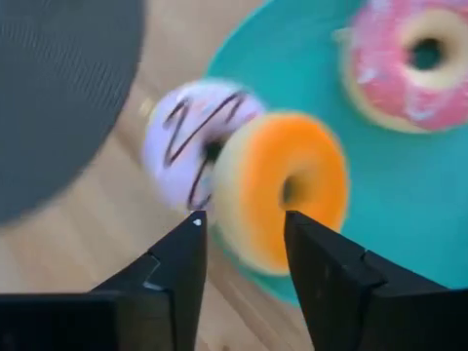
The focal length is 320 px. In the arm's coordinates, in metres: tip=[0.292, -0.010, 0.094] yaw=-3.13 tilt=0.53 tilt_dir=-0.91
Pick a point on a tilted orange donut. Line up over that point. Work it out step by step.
Tilted orange donut: pixel (282, 190)
Where the gripper would land: (267, 221)
Offset right in the picture ≈ 0.004 m
Offset up in the picture ≈ 0.012 m
Picture right, in the arm's axes = (cos(yaw), sin(yaw)) = (cos(-3.13), sin(-3.13)) = (-1.000, -0.012)
Picture up, in the arm's axes = (-sin(yaw), cos(yaw)) = (0.012, -1.000)
Move = offset right × picture right + offset up × picture up = 0.004 × (-1.000, -0.012) + 0.012 × (0.012, -1.000) = (-0.004, -0.012) m
Target = tip + move = (0.292, -0.010) + (-0.004, -0.012) = (0.288, -0.022) m
Distance to move = √((-0.004)² + (-0.012)²) = 0.013 m
Lined up before moving (within 0.02 m)? 0.013 < 0.02, so yes
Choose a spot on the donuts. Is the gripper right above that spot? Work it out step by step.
Donuts: pixel (247, 171)
Where the gripper would land: (267, 221)
Offset right in the picture ≈ -0.008 m
Offset up in the picture ≈ 0.020 m
Picture right, in the arm's axes = (cos(yaw), sin(yaw)) = (cos(-3.13), sin(-3.13)) = (-1.000, -0.012)
Picture up, in the arm's axes = (-sin(yaw), cos(yaw)) = (0.012, -1.000)
Move = offset right × picture right + offset up × picture up = -0.008 × (-1.000, -0.012) + 0.020 × (0.012, -1.000) = (0.008, -0.020) m
Target = tip + move = (0.292, -0.010) + (0.008, -0.020) = (0.300, -0.030) m
Distance to move = √(0.008² + (-0.020)²) = 0.022 m
Lined up (within 0.02 m)? 0.022 ≥ 0.02, so no
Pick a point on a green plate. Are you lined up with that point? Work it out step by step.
Green plate: pixel (457, 185)
Where the gripper would land: (267, 221)
Offset right in the picture ≈ 0.091 m
Offset up in the picture ≈ 0.016 m
Picture right, in the arm's axes = (cos(yaw), sin(yaw)) = (cos(-3.13), sin(-3.13)) = (-1.000, -0.012)
Picture up, in the arm's axes = (-sin(yaw), cos(yaw)) = (0.012, -1.000)
Move = offset right × picture right + offset up × picture up = 0.091 × (-1.000, -0.012) + 0.016 × (0.012, -1.000) = (-0.091, -0.017) m
Target = tip + move = (0.292, -0.010) + (-0.091, -0.017) = (0.201, -0.027) m
Distance to move = √((-0.091)² + (-0.017)²) = 0.093 m
Lined up (within 0.02 m)? 0.093 ≥ 0.02, so no
